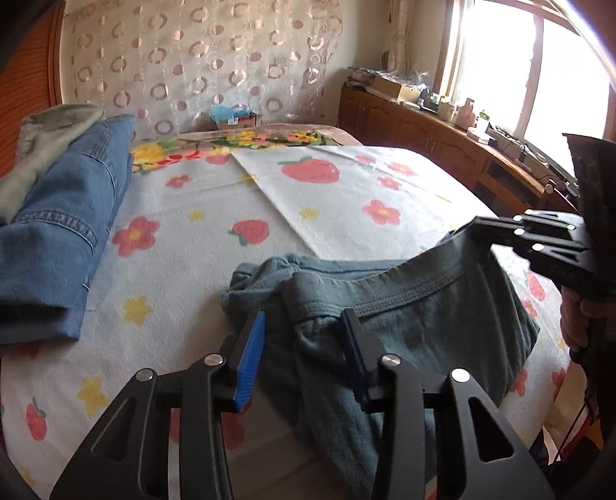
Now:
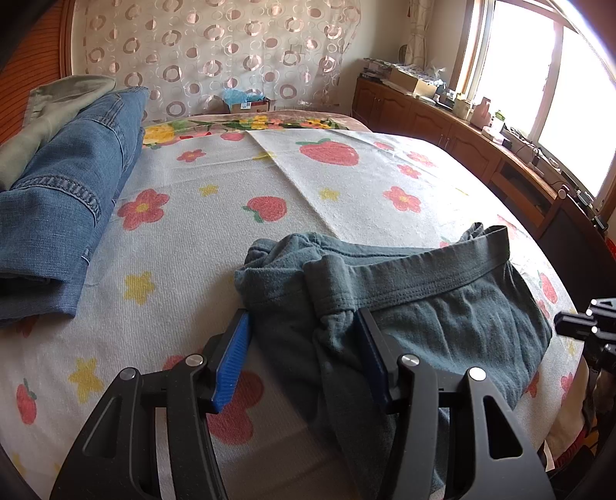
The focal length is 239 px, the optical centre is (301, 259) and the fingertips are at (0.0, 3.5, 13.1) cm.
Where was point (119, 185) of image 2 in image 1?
[112, 214]
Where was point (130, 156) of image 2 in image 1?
[121, 185]
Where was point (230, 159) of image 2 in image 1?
[215, 183]
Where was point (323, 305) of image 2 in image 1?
[298, 319]
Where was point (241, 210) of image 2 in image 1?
[227, 235]
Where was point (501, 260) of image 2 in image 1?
[479, 264]
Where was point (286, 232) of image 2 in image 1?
[269, 253]
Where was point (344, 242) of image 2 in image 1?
[323, 260]
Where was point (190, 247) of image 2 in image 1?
[181, 272]
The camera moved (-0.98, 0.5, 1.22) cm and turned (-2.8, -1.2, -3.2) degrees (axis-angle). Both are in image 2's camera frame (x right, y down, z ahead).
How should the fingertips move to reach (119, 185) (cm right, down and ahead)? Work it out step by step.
Match in image 1: (112, 214)
Lens distortion: too large to triangulate
Estimated depth ≈ 15.6 cm
Right of the camera ≈ -16.0 cm
Down from the camera ≈ -6.5 cm
Offset = (right, down, depth) - fingertips = (-16.0, -6.5, 15.6) - (0.0, 3.5, 13.1) = (-16.0, -10.0, 2.5) cm
Would the fingertips close on that exact spot? no
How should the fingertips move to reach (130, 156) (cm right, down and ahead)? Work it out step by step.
Match in image 1: (121, 185)
Lens distortion: too large to triangulate
Estimated depth ≈ 16.4 cm
Right of the camera ≈ -16.0 cm
Down from the camera ≈ -9.6 cm
Offset = (right, down, depth) - fingertips = (-16.0, -9.6, 16.4) - (0.0, 3.5, 13.1) = (-16.0, -13.1, 3.3) cm
Would the fingertips close on that exact spot? no
